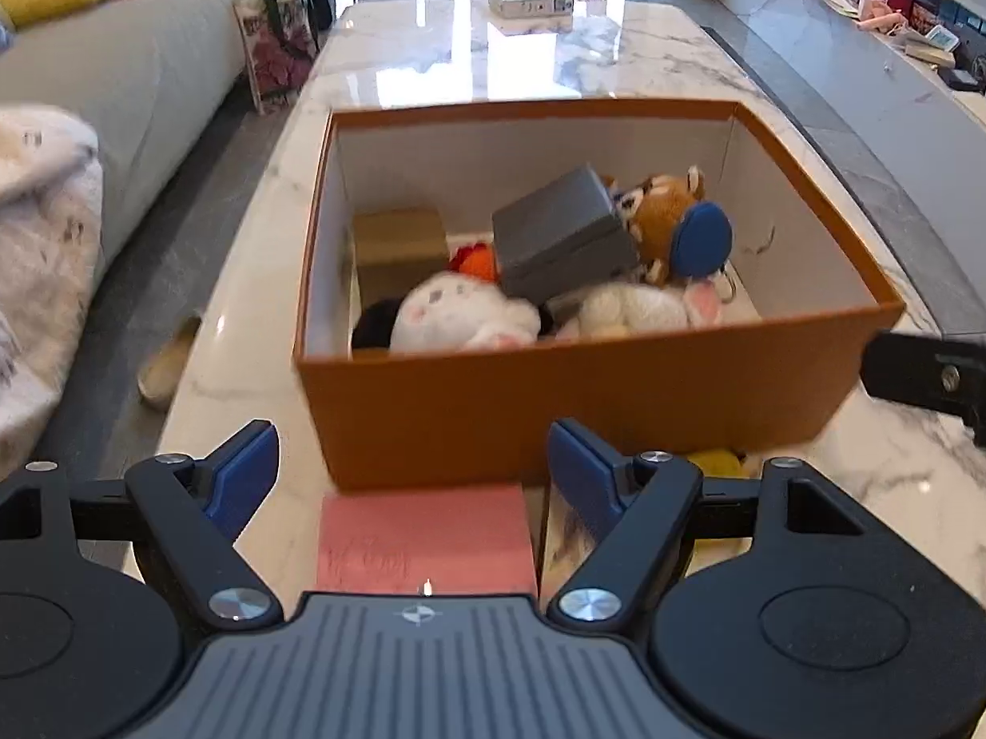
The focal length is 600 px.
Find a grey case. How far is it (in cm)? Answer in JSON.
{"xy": [561, 238], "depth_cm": 30.4}
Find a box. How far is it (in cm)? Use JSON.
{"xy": [455, 418], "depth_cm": 25.7}
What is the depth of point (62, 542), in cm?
6.6
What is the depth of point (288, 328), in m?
0.394
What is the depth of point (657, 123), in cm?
37.9
